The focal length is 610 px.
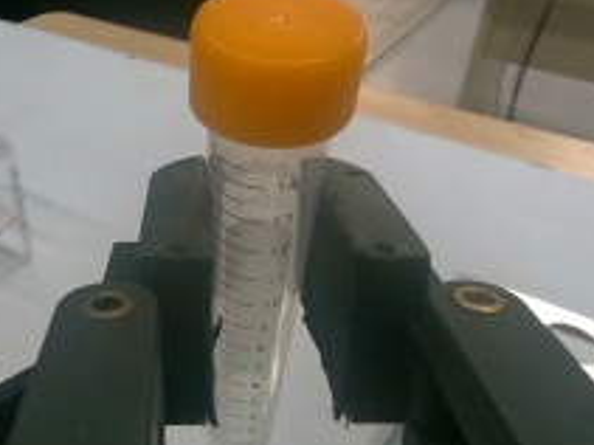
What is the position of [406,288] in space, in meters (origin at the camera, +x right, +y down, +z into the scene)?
(0.013, 0.008, 0.077)

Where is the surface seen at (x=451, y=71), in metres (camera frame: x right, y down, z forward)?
(0.566, -0.563, 2.376)

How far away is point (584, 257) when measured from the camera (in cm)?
36.8

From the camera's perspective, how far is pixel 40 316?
11.16 inches

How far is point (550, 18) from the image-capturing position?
1.481 m

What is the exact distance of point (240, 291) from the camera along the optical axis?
8.4cm

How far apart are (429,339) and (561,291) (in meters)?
0.294

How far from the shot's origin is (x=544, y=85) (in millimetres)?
2040

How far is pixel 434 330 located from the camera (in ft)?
0.239

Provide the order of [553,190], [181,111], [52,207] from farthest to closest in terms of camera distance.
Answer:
1. [181,111]
2. [553,190]
3. [52,207]

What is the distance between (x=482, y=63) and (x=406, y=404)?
5.377 feet

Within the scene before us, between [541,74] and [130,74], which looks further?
[541,74]

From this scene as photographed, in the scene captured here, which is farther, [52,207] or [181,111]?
[181,111]

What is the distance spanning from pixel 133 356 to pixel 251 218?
0.073ft

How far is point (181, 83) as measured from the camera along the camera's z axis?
0.509 metres

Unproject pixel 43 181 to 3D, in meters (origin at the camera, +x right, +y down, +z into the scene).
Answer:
(-0.162, -0.026, 0.374)

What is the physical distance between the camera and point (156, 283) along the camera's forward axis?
7.2 cm

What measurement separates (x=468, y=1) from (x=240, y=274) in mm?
3376

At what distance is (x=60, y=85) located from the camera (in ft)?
1.597

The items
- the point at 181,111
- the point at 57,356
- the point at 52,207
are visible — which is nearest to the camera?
the point at 57,356

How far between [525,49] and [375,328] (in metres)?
1.601

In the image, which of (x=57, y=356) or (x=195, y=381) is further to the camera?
(x=195, y=381)

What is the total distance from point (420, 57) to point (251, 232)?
8.311 feet
